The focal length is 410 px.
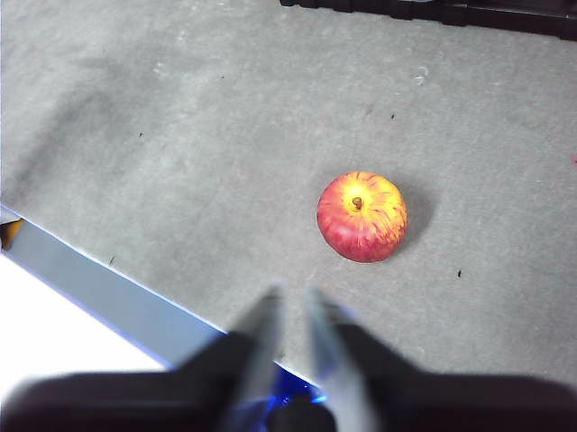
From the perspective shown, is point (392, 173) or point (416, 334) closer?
point (416, 334)

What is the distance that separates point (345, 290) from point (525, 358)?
0.14 metres

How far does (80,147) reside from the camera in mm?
524

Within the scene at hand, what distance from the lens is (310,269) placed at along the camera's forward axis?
370 mm

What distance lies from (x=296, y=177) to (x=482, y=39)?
228 mm

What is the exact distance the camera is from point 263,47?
489 millimetres

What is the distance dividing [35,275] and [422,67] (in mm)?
482

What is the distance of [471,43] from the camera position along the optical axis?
1.325 feet

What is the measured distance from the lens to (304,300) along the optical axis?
1.186ft

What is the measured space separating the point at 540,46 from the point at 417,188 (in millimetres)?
179

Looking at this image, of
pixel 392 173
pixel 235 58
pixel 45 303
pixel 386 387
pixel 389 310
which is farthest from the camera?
pixel 235 58

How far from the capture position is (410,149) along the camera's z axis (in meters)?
0.38

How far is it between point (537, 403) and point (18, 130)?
2.265 ft

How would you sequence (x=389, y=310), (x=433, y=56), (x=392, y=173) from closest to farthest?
1. (x=389, y=310)
2. (x=392, y=173)
3. (x=433, y=56)

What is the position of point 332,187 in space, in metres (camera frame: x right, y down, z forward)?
(0.029, -0.021, 0.322)

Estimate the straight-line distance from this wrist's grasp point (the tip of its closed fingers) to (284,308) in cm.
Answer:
23.8

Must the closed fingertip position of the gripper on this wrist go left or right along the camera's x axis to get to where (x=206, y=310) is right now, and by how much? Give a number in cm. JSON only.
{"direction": "left", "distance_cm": 8.4}

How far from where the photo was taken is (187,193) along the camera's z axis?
444 millimetres

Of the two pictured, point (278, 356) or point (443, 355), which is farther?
point (278, 356)

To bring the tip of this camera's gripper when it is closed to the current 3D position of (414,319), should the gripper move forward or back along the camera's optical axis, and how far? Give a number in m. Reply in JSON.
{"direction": "forward", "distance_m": 0.194}

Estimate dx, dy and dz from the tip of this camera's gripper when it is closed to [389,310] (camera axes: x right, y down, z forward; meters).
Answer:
(0.077, 0.053, 0.203)

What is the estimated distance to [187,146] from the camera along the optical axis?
46.8 centimetres

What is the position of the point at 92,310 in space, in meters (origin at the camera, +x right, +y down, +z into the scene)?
(-0.212, 0.101, 0.426)

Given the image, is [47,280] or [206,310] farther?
[47,280]

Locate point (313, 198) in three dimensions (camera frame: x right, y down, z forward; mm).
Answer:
(17, -16, 395)

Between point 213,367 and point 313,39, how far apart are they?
0.46m

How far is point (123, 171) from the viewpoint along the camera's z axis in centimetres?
48.4
